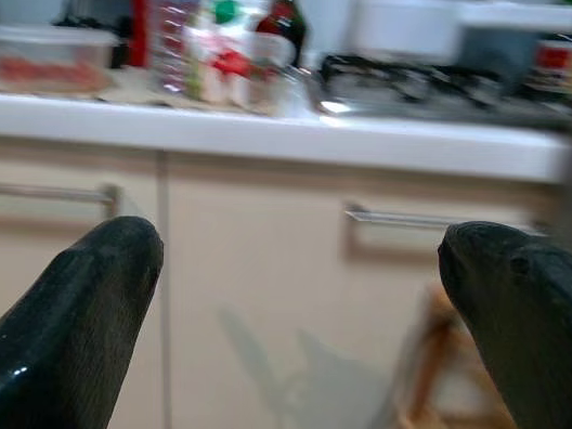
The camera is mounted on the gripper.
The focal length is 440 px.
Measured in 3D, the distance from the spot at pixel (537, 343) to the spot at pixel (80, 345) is 70 mm.
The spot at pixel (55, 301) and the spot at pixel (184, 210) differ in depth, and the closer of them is the spot at pixel (55, 301).
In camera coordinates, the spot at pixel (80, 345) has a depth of 62 mm.
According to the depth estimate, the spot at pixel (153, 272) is 96 mm from the camera.
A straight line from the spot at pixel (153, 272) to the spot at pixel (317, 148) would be 324 mm long.
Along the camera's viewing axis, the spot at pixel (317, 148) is 406 mm out.
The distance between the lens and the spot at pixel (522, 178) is 418 mm.
